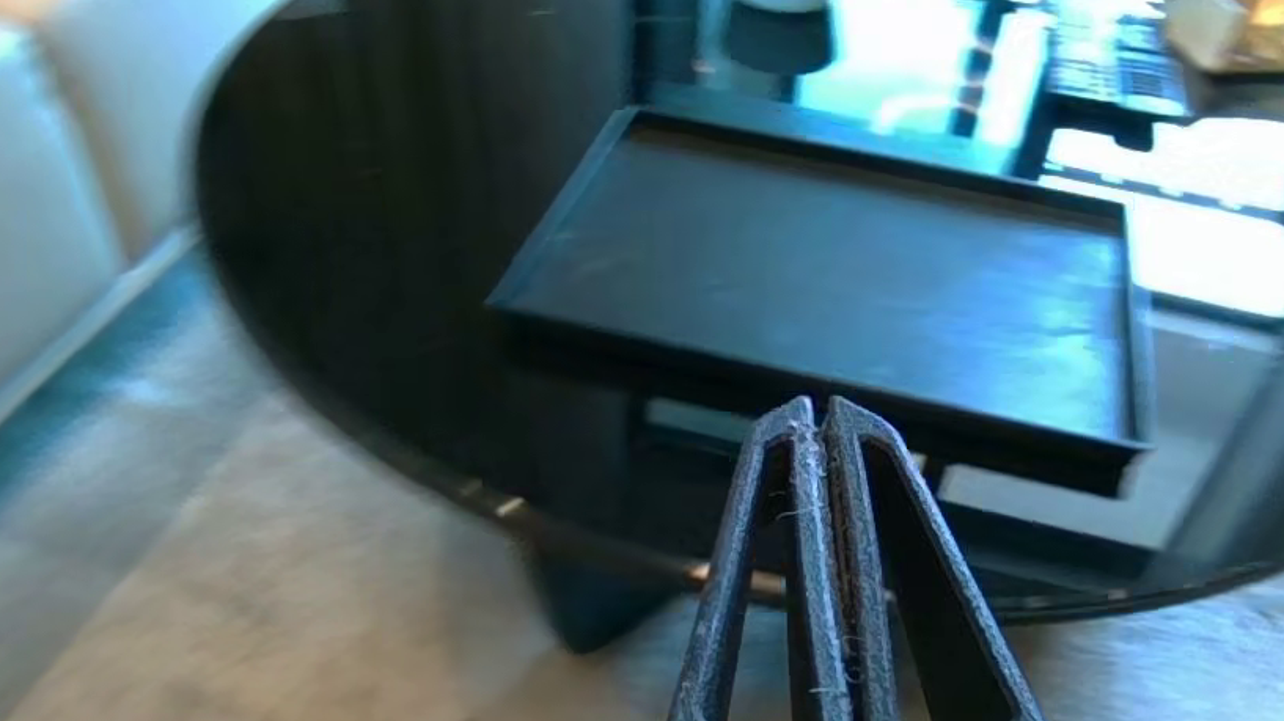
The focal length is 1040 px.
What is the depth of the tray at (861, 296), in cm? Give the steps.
Actual size ≈ 37.5 cm
Opposite edges: (535, 229), (1147, 355)
Size in the image = √((1147 - 535)² + (355 - 229)²) = 625 px
Depth = focal length · actual size / size in the image = 1040 · 37.5 / 625 = 62.4 cm
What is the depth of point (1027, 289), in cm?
63.6
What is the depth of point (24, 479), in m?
1.032
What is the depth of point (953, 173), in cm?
70.9
